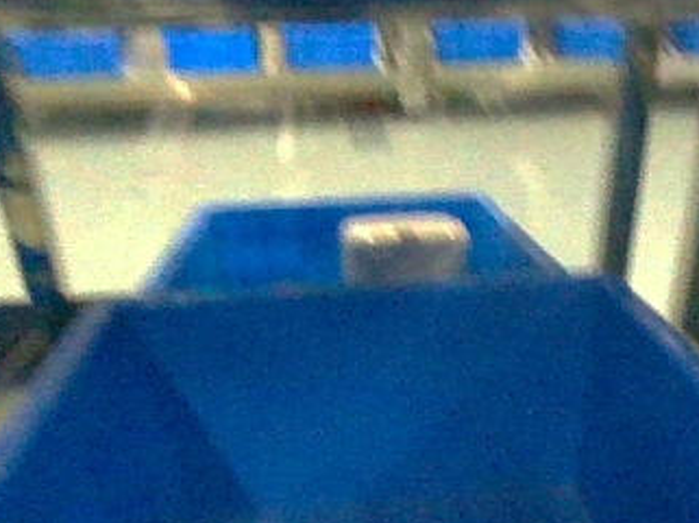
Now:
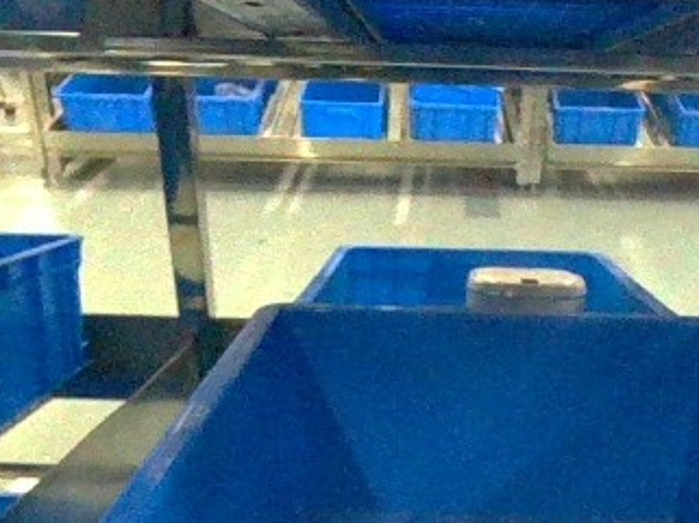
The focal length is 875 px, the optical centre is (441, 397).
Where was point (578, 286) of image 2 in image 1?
[460, 239]
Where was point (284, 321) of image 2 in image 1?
[125, 321]
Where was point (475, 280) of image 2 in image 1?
[352, 238]
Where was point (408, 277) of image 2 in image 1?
[278, 236]
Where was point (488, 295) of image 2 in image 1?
[366, 257]
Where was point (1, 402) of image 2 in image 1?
out of view
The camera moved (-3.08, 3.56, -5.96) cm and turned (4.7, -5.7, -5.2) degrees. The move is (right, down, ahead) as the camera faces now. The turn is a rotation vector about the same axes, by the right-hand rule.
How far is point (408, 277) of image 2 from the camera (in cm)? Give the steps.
Match in image 1: (278, 236)
Lens distortion: small
Corrected for the turn = (278, 236) rotated by (-4.7, 5.7, 5.2) degrees = (380, 301)
Shift in x = 380 - 408 = -28 px
Pixels from centre = 380 - 441 = -61 px
Depth = (focal length * move right - pixels from centre * move ahead) / shift = (875 * (-3.08) - (-61) * (-5.96)) / (-28) = (-2695 - 363.56) / (-28) = -3058.56 / (-28) = 109.2 cm
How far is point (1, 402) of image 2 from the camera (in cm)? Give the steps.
Match in image 1: out of view, so can't triangulate
Depth by eye ≈ 89.9 cm
